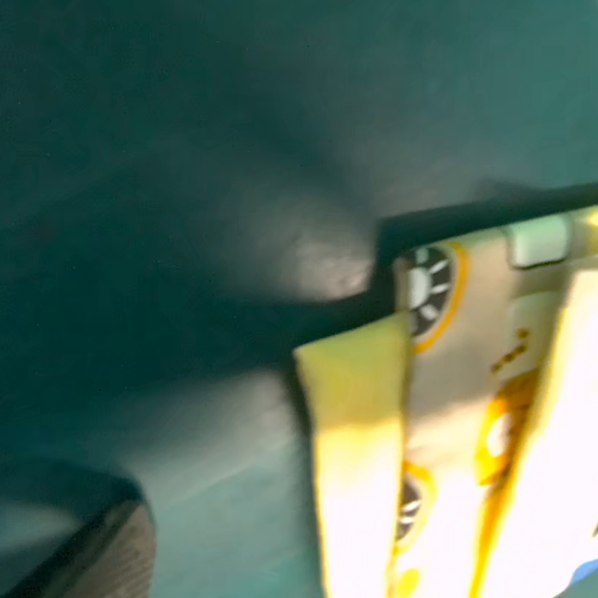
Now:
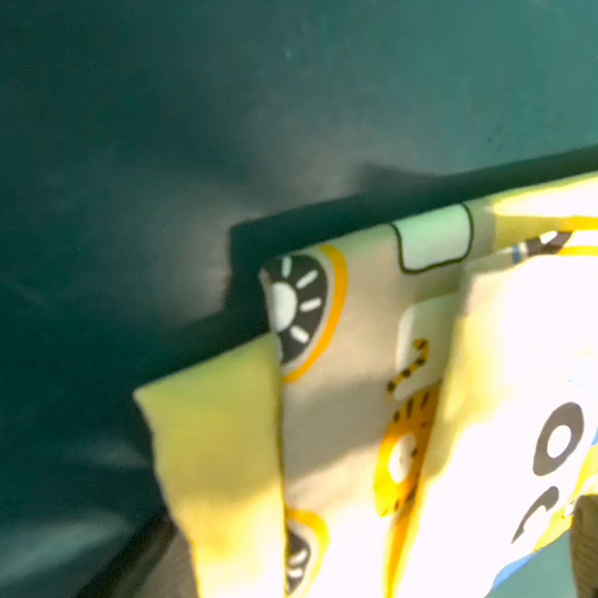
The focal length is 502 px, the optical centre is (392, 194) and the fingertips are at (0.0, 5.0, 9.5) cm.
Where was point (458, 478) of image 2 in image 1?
[549, 460]
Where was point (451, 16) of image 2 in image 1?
[560, 54]
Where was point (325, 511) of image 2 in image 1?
[435, 470]
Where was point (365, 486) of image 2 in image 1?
[468, 454]
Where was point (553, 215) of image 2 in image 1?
out of view
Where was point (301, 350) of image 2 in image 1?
[429, 325]
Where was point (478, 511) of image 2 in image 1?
[564, 497]
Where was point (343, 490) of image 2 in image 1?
[451, 454]
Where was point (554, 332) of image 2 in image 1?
out of view
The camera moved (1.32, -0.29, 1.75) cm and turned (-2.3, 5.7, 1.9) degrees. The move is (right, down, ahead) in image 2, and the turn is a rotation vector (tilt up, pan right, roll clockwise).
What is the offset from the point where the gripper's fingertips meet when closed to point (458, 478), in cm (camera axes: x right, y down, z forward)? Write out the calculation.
In image 1: (549, 460)
Lens distortion: small
Corrected for the turn = (549, 460) rotated by (2.3, -5.7, -1.9) degrees = (501, 424)
Shift in y = 424 - 478 = -54 px
Pixels from centre = 424 - 194 = 230 px
Depth = (focal length * move down - pixels from centre * move ahead) / shift = (502 * (-0.29) - 230 * 1.75) / (-54) = (-145.58 - 402.5) / (-54) = -548.08 / (-54) = 10.1 cm
Right of the camera ≈ 1.3 cm
Down from the camera ≈ 5.3 cm
Offset = (right, down, depth) - fingertips = (1.3, 5.3, 10.1) - (0.0, 5.0, 9.5) = (1.3, 0.3, 0.6) cm
Would closing now pinch that exact spot? yes
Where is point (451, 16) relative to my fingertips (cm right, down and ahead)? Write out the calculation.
In image 1: (560, 54)
Lens distortion: small
Corrected for the turn = (560, 54) rotated by (2.3, -5.7, -1.9) degrees = (503, 32)
Shift in x = 503 - 451 = 52 px
Pixels from centre = 503 - 392 = 111 px
Depth = (focal length * move right - pixels from centre * move ahead) / shift = (502 * 1.32 - 111 * 1.75) / 52 = (662.64 - 194.25) / 52 = 468.39 / 52 = 9.0 cm
Right of the camera ≈ 1.1 cm
Down from the camera ≈ -3.0 cm
Offset = (right, down, depth) - fingertips = (1.1, -3.0, 9.0) - (0.0, 5.0, 9.5) = (1.1, -8.0, -0.5) cm
Would closing now pinch that exact spot? no
